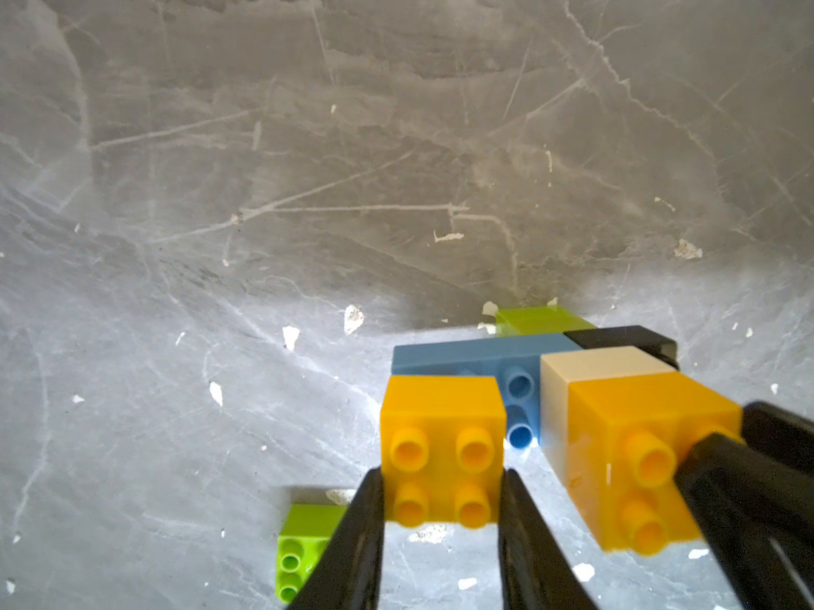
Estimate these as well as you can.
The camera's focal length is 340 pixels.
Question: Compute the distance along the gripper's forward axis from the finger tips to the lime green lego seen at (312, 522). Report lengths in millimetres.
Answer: Around 39mm forward.

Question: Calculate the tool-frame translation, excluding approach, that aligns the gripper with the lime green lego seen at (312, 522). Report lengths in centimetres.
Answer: Shift 6.0cm to the left and 7.8cm down.

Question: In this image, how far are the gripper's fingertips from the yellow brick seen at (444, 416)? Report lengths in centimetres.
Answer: It's 2.7cm.

